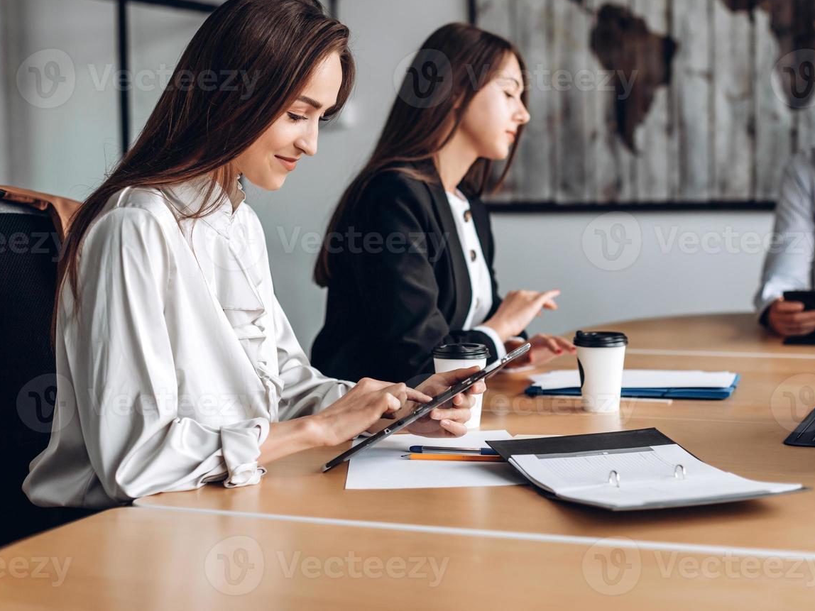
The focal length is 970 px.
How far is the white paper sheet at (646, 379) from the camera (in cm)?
171.1
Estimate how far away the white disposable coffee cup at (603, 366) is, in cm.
148.2
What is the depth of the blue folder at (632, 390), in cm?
160.7
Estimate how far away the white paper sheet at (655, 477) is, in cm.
105.9
